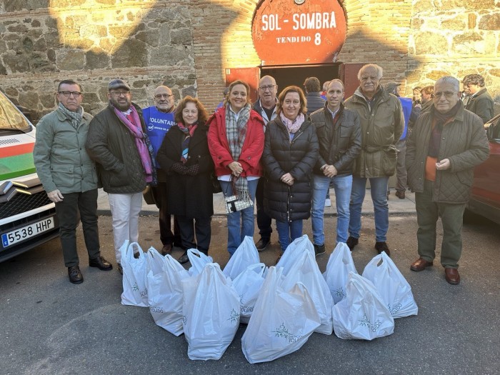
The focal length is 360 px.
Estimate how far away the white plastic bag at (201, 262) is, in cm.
278.7
